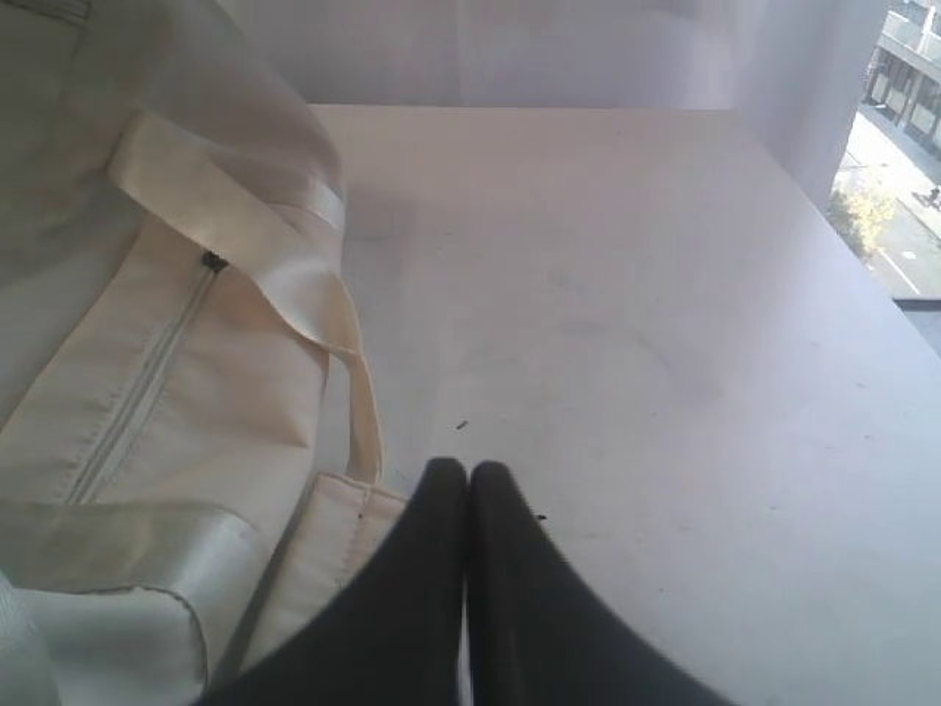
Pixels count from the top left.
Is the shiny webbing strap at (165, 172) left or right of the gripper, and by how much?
Maybe 5.5 in left.
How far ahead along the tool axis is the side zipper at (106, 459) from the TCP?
I'd say 4.4 in.
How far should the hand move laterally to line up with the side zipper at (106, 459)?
Around 4.7 in left.
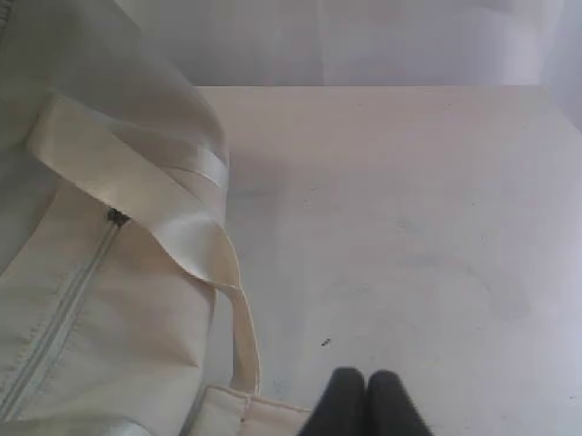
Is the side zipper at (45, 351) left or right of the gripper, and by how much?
Maybe 5.3 in left.
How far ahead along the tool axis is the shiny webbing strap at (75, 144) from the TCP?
I'd say 9.3 in.
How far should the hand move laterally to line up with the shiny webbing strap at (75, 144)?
Around 6.4 in left.
